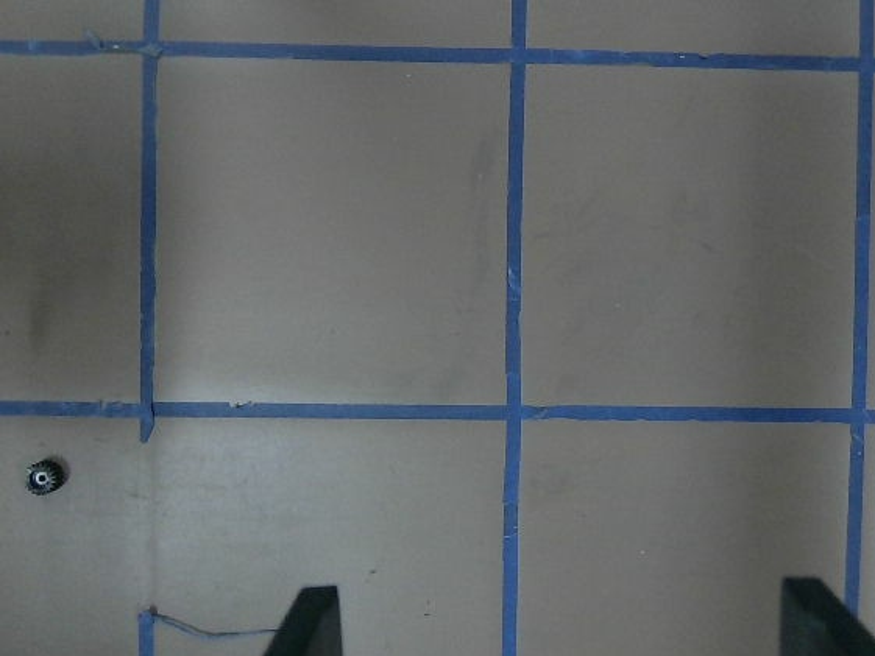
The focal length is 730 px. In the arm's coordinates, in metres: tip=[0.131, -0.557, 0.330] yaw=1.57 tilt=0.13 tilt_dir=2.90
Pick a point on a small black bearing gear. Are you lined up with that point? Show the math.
Small black bearing gear: pixel (47, 476)
Going straight down, the gripper lands at: (507, 429)
Offset right in the picture ≈ -0.307 m
Offset up in the picture ≈ -0.021 m
Picture right, in the arm's axes = (cos(yaw), sin(yaw)) = (cos(1.57), sin(1.57)) = (0.001, 1.000)
Picture up, in the arm's axes = (-sin(yaw), cos(yaw)) = (-1.000, 0.001)
Move = offset right · picture right + offset up · picture up = -0.307 · (0.001, 1.000) + (-0.021) · (-1.000, 0.001) = (0.021, -0.307) m
Goal = tip + move = (0.131, -0.557) + (0.021, -0.307) = (0.152, -0.864) m
Distance to move = √(0.021² + (-0.307)²) = 0.308 m
Lined up (within 0.02 m)? 0.308 ≥ 0.02, so no
